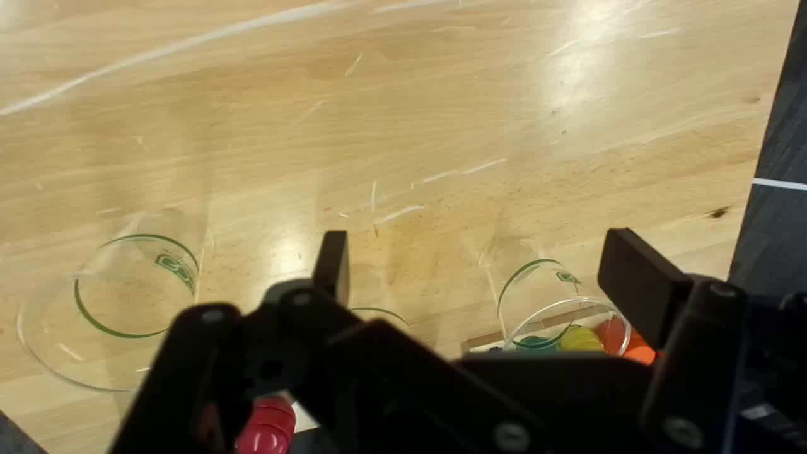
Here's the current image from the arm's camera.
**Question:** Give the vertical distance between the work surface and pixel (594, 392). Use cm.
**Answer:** It's 27 cm up.

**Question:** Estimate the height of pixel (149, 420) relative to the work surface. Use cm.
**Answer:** It's 27 cm up.

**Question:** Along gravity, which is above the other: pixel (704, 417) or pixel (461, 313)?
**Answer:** It's pixel (704, 417).

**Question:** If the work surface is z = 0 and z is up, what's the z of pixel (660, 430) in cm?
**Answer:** It's 28 cm up.

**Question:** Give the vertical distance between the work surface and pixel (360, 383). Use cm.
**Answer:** Its height is 26 cm.

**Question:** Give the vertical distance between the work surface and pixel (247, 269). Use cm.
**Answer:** Its height is 0 cm.

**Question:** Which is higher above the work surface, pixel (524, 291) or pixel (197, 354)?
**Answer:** Pixel (197, 354) is higher.

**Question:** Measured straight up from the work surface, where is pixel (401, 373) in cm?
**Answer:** Its height is 26 cm.

